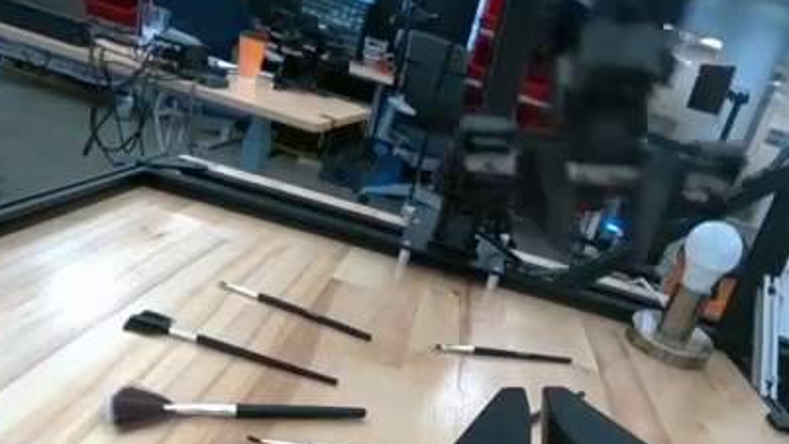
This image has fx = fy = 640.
Query: Nudging the brush at x=150, y=323 sideways with fingers on its left side in the camera's view: away from the gripper or toward the gripper?
Result: toward the gripper
Query: After rotating the image 180 degrees, would the brush at x=150, y=323 be shown lower than the silver ferrule at x=185, y=409?
Result: yes
